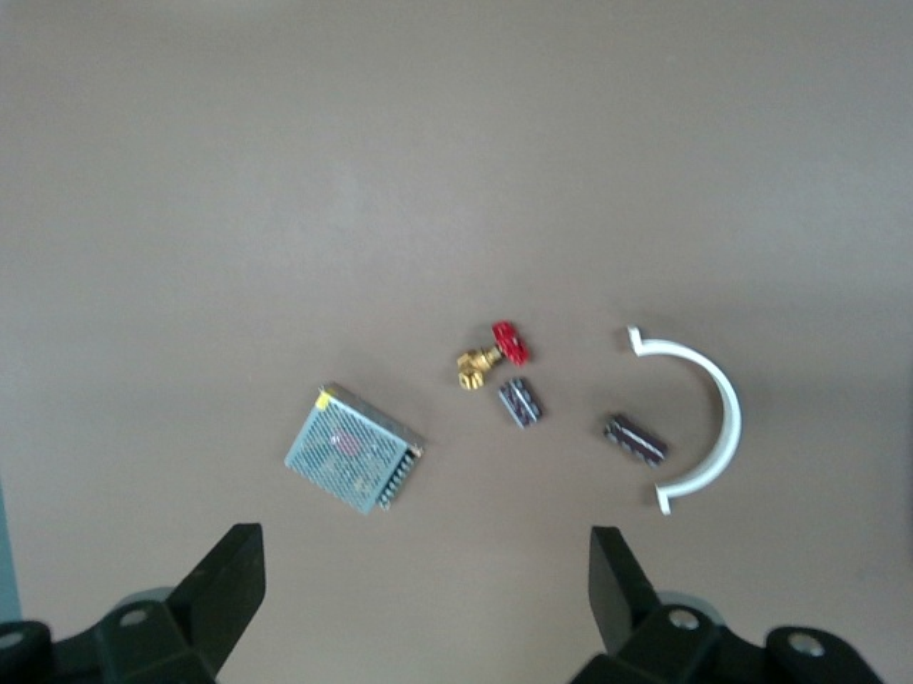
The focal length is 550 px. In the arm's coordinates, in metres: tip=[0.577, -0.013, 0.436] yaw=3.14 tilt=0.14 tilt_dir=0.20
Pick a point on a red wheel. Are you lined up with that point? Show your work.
Red wheel: pixel (508, 341)
Spot straight below the gripper: (509, 357)
Offset right in the image ≈ 0.002 m
Offset up in the image ≈ 0.021 m
Image right, in the arm's axes = (cos(yaw), sin(yaw)) = (cos(3.14), sin(3.14)) = (-1.000, 0.002)
Image up, in the arm's axes = (-sin(yaw), cos(yaw)) = (-0.002, -1.000)
Move = offset right × image right + offset up × image up = 0.002 × (-1.000, 0.002) + 0.021 × (-0.002, -1.000) = (-0.002, -0.021) m
Goal = tip + move = (0.577, -0.013) + (-0.002, -0.021) = (0.575, -0.034) m
Distance to move = √((-0.002)² + (-0.021)²) = 0.021 m
Lined up (within 0.02 m)? 0.021 ≥ 0.02, so no
